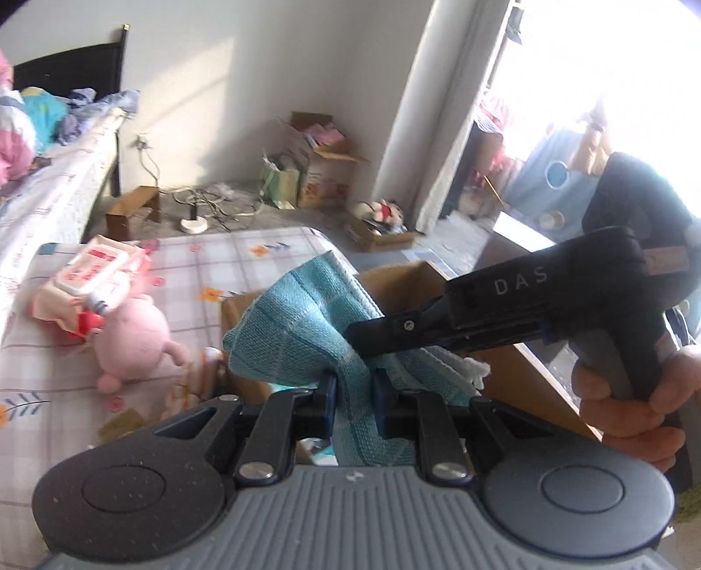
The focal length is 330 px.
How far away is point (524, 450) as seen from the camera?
62 mm

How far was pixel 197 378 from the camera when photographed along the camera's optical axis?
0.948ft

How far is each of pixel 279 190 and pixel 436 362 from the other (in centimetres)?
160.8

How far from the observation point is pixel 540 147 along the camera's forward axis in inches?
72.28

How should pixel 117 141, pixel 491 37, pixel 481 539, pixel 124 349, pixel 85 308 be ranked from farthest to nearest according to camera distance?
pixel 117 141 → pixel 491 37 → pixel 85 308 → pixel 124 349 → pixel 481 539

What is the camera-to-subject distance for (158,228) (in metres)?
1.244

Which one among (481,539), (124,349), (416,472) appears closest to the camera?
(481,539)

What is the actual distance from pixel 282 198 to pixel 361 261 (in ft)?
1.913

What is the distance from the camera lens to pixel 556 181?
1806 millimetres

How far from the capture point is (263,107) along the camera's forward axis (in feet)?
4.963

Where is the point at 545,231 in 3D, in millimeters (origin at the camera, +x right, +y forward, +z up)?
(1315, 1952, 466)

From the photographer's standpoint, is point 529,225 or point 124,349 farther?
point 529,225

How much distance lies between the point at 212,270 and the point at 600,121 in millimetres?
1689

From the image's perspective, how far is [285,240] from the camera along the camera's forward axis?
58.9cm

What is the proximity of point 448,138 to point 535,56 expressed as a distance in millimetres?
1334

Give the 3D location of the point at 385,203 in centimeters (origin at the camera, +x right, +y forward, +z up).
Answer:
(15.1, 157.8, 47.8)

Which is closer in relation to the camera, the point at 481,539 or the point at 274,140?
the point at 481,539

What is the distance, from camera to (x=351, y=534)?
4.4 centimetres

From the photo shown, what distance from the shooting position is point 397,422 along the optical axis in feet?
0.303

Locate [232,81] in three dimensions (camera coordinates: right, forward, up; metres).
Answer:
(-0.635, 1.333, 1.127)

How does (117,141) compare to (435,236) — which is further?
(435,236)

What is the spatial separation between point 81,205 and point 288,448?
1.076 metres

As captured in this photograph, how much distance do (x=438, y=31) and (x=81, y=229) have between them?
1607mm
